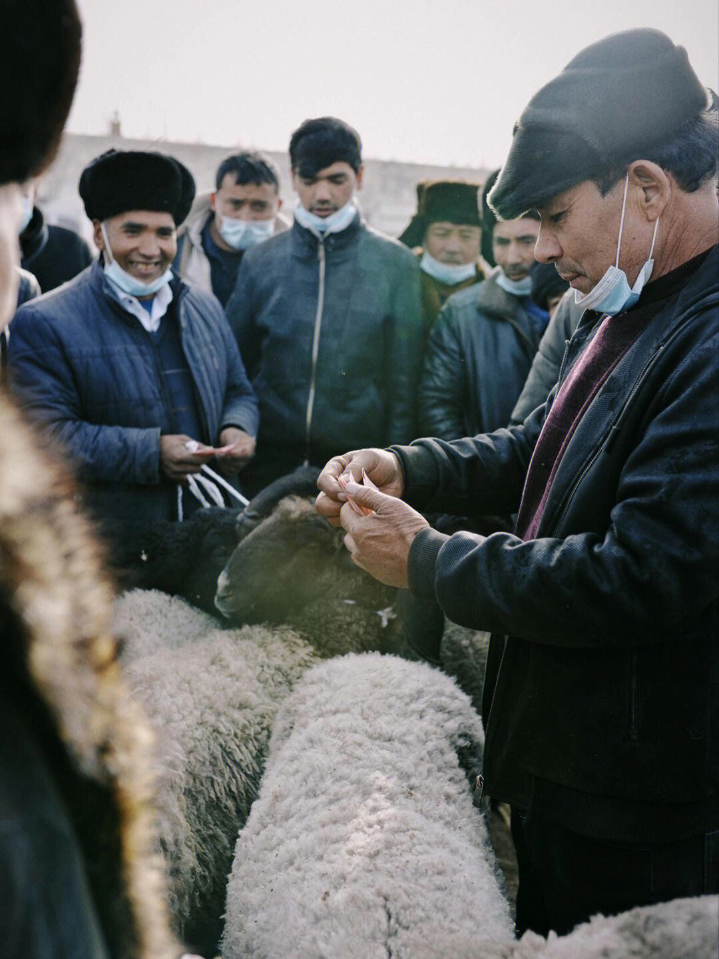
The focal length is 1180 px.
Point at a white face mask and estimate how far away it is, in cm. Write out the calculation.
Pixel: (616, 278)
Endpoints: (605, 313), (628, 171)
Apparent span = sqrt((628 - 605)^2 + (313 - 171)^2) = 144 px
Real span ≈ 16.4 cm
Depth = focal length * real span / apparent span = 1180 * 16.4 / 144 = 134.4 cm
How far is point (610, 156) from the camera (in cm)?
129.6
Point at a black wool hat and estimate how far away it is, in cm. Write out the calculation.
Pixel: (596, 117)
Endpoints: (489, 198), (684, 50)
Apparent span = sqrt((684 - 489)^2 + (198 - 50)^2) = 245 px
Real span ≈ 27.1 cm
Depth = focal length * real span / apparent span = 1180 * 27.1 / 245 = 130.5 cm
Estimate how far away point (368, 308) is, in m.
2.531
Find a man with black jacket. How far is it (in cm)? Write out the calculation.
Pixel: (328, 318)
Endpoints: (322, 462), (331, 117)
Apparent span = sqrt((331 - 322)^2 + (462 - 117)^2) = 345 px
Real span ≈ 74.5 cm
Depth = focal length * real span / apparent span = 1180 * 74.5 / 345 = 254.8 cm
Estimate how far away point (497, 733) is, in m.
1.382
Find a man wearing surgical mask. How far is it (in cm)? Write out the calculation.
Pixel: (137, 357)
Endpoints: (114, 150), (154, 518)
Apparent span = sqrt((154 - 114)^2 + (518 - 150)^2) = 370 px
Real span ≈ 68.8 cm
Depth = focal length * real span / apparent span = 1180 * 68.8 / 370 = 219.4 cm
